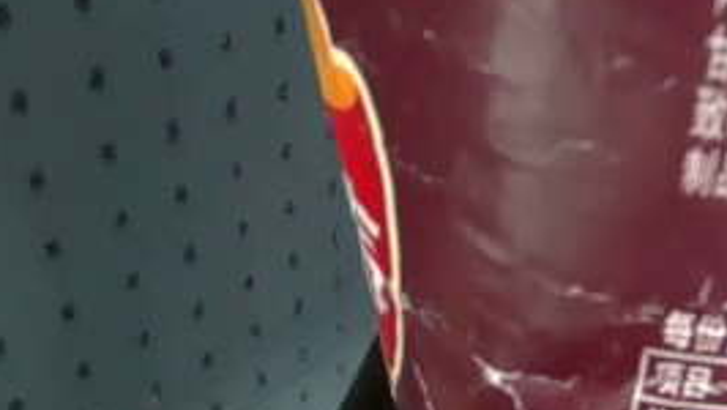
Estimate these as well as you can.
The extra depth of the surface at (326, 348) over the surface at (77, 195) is 0.122 m.
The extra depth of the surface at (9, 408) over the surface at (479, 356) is 0.248 m.
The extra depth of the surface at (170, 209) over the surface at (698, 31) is 0.288 m.
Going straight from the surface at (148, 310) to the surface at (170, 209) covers 0.037 m.
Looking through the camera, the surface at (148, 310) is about 0.333 m away.
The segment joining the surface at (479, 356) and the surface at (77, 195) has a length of 0.260 m.
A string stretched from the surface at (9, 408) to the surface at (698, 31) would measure 0.301 m.
